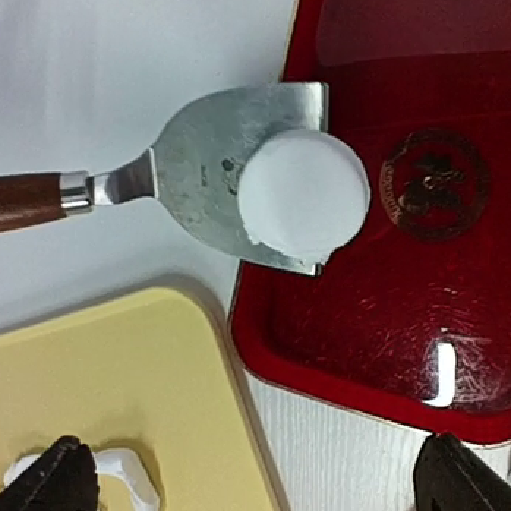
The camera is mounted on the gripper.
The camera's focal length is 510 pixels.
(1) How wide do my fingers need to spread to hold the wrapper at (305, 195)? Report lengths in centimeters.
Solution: It measures about 5.1 centimeters.
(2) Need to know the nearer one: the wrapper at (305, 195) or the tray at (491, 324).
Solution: The wrapper is closest.
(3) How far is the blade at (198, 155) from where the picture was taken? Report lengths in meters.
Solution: Close to 0.208 meters.
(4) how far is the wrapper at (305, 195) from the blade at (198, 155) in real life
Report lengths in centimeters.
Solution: Straight line: 4.8 centimeters.
